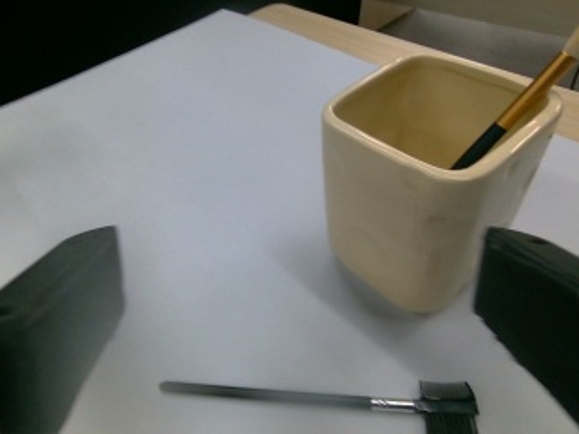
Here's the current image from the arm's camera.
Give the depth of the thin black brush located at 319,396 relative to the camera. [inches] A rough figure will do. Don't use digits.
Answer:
eight inches
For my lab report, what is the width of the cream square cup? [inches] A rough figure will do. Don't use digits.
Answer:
four inches
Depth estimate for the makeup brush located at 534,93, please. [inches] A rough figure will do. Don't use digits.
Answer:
seven inches
